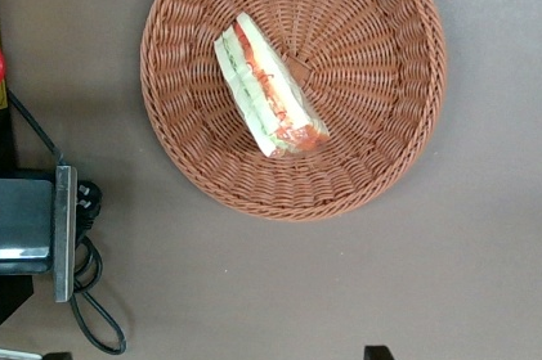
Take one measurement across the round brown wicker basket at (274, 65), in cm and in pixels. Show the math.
Real size ≈ 29.1 cm
Opposite edges: (142, 65), (444, 65)
Apparent size = 444 − 142 = 302 px
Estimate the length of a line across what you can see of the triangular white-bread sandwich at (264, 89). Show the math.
Real size ≈ 5.6 cm
Opposite edges: (238, 107), (290, 73)
Apparent size = √((290 − 238)² + (107 − 73)²) = 62 px
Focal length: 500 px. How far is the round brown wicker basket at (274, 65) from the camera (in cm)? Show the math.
Distance = focal length × real size ÷ apparent size = 500 × 29.1 ÷ 302 = 48.2 cm
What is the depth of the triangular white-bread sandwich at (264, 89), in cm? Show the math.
Distance = focal length × real size ÷ apparent size = 500 × 5.6 ÷ 62 = 45.2 cm
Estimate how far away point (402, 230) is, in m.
0.577
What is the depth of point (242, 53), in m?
0.472
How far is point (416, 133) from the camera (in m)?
0.491
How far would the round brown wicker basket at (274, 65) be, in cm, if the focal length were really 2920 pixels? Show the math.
Distance = focal length × real size ÷ apparent size = 2920 × 29.1 ÷ 302 = 281.4 cm
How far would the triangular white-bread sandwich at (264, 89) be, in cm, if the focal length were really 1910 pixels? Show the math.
Distance = focal length × real size ÷ apparent size = 1910 × 5.6 ÷ 62 = 172.5 cm
